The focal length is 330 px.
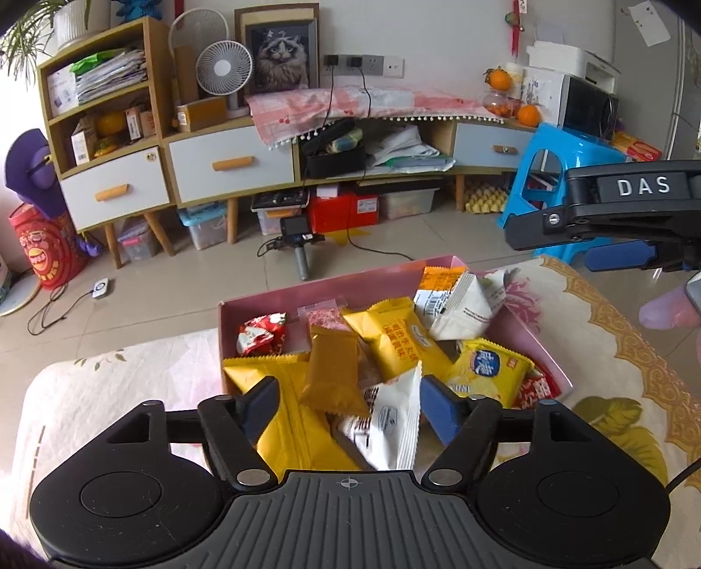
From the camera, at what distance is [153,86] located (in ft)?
2.066

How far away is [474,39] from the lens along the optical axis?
38.14 inches

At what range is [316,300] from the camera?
1.049 feet

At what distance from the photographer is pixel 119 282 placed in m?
0.909

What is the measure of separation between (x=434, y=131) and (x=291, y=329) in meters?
1.066

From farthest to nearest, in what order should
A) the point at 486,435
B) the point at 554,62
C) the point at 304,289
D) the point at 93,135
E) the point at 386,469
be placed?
the point at 554,62 > the point at 93,135 > the point at 304,289 > the point at 386,469 > the point at 486,435

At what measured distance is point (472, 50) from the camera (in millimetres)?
1001

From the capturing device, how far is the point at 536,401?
21.9 centimetres

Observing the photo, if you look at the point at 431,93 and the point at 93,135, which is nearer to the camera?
the point at 93,135

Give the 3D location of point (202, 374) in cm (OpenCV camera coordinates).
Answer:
(-14.1, 6.7, 28.2)

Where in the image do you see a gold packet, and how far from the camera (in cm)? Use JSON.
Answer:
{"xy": [330, 377], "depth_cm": 20.9}

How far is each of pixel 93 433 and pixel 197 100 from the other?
3.222ft

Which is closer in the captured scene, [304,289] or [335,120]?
[304,289]

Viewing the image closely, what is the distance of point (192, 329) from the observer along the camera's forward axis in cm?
77.7

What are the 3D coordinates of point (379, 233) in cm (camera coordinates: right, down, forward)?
(9.8, -24.2, 111.1)

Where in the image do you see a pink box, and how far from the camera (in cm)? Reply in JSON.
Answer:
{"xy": [332, 294], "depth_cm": 32.3}

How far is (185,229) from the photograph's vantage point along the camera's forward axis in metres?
1.058

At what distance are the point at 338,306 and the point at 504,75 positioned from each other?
4.511 feet

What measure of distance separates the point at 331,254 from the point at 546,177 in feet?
3.432
